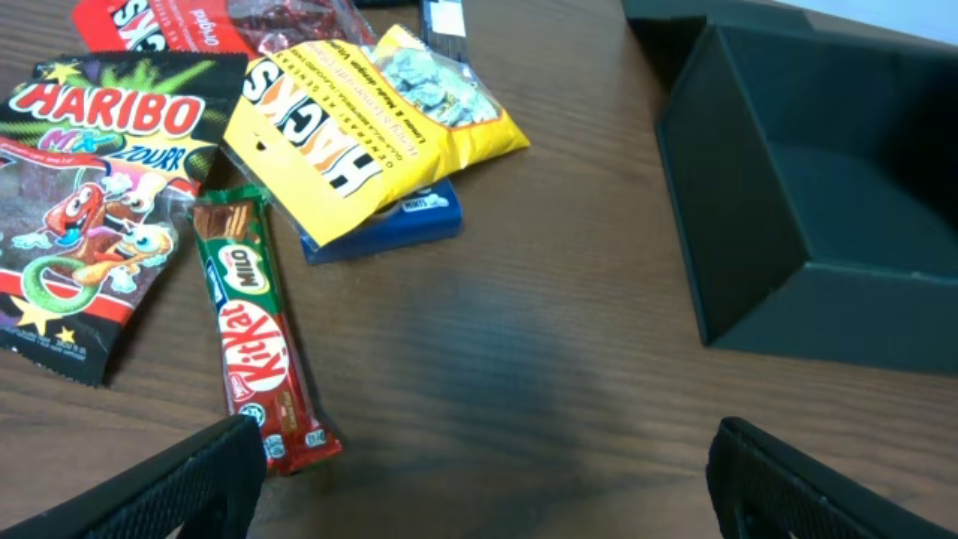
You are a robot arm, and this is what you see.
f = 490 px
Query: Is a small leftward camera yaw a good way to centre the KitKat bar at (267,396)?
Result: yes
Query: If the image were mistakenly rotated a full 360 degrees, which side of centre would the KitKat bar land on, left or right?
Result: left
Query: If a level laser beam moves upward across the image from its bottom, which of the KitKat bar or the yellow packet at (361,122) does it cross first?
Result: the KitKat bar
